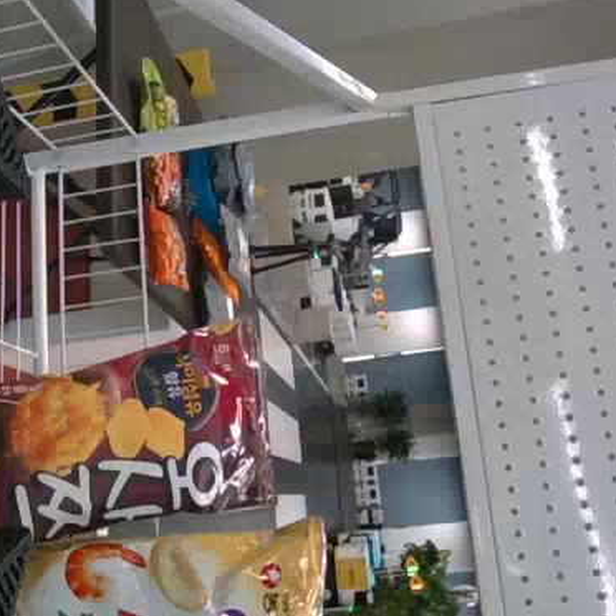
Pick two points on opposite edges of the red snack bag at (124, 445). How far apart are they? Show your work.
Actual span ≈ 11.4 cm
Edges: (111, 362), (136, 517)
Apparent span = √((136 - 111)² + (517 - 362)²) = 157 px
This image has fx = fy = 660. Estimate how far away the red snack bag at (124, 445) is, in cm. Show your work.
Distance = focal length · actual span / apparent span = 660 · 11.4 / 157 = 47.9 cm
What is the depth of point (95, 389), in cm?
45.8
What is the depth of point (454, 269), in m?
0.510
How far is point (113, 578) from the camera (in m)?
0.449
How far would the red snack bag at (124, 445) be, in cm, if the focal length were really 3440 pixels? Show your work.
Distance = focal length · actual span / apparent span = 3440 · 11.4 / 157 = 249.8 cm
